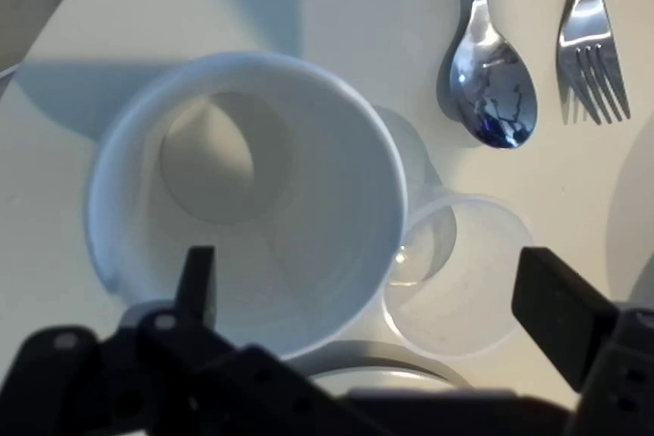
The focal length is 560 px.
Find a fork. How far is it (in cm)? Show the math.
Pixel: (592, 36)
Edge pixels: (560, 33), (611, 25)
Apparent size = √((611 - 560)² + (33 - 25)²) = 52 px
Real size ≈ 2.4 cm
Distance = focal length × real size / apparent size = 560 × 2.4 / 52 = 25.8 cm
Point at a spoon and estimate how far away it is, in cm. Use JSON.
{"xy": [494, 86], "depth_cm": 25.3}
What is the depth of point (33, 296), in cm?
27.5
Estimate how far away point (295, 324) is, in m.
0.177
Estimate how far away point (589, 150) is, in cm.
28.8
